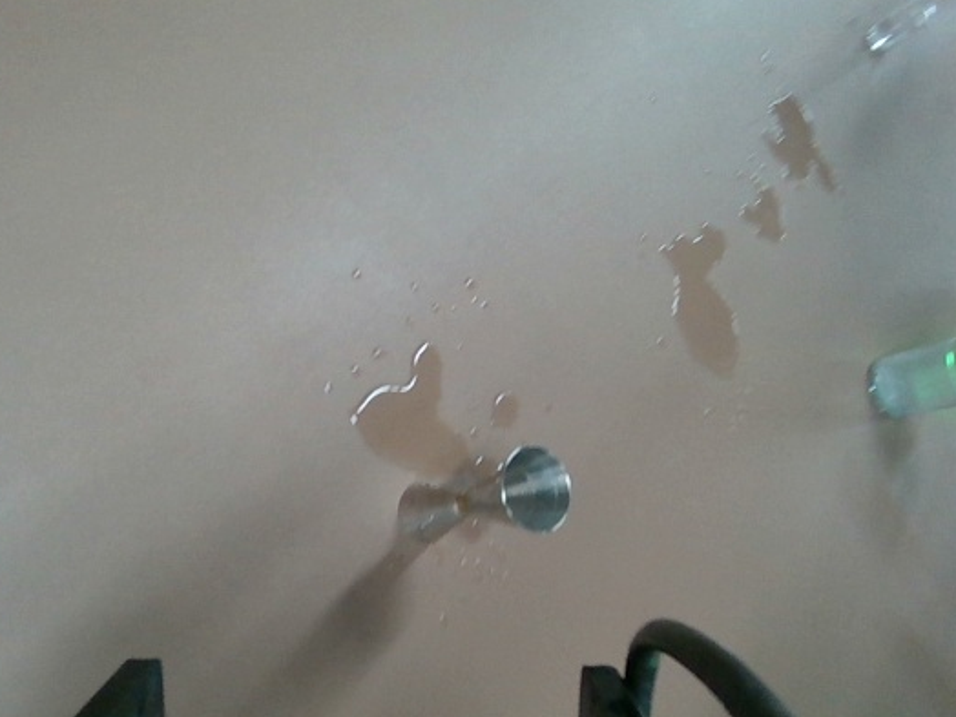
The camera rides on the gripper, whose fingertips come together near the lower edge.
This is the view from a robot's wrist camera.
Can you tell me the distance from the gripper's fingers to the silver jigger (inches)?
Estimated at 9.1 inches.
